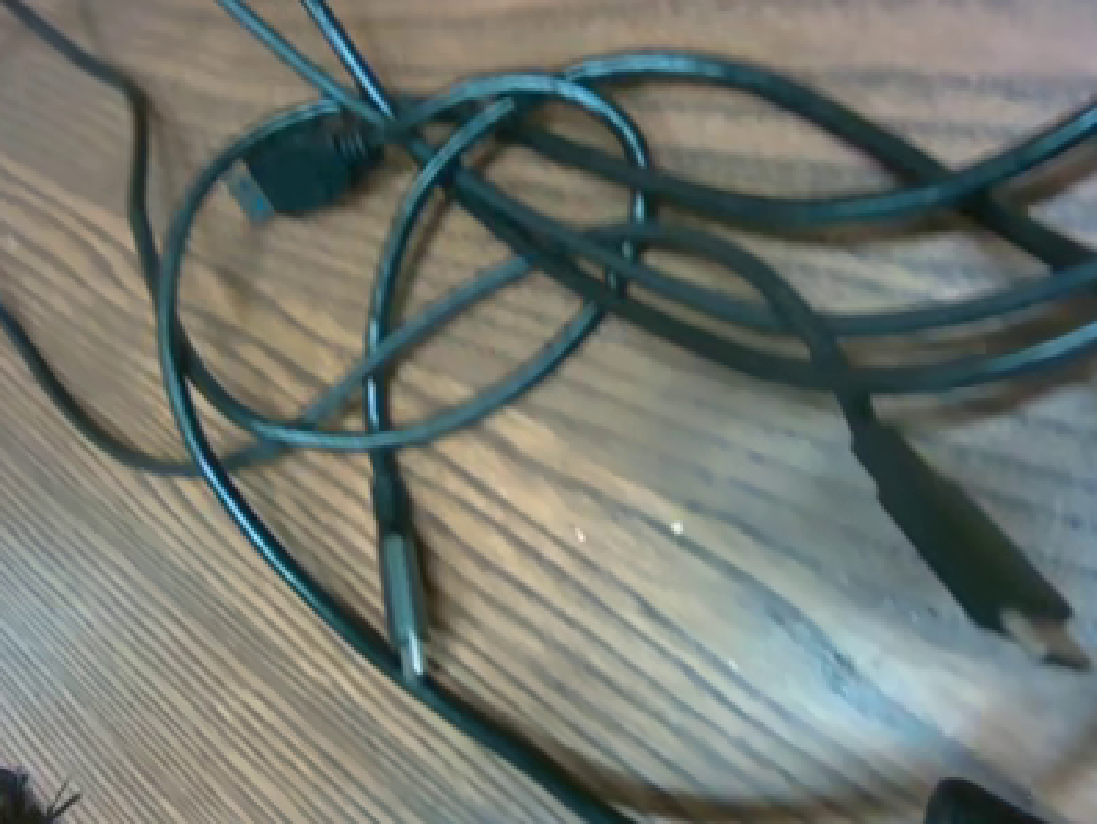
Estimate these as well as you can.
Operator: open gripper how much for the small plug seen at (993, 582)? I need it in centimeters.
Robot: 1.2 centimeters
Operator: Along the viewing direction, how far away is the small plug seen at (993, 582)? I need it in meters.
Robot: 0.138 meters
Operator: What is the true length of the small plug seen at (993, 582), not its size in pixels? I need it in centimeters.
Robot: 4.8 centimeters
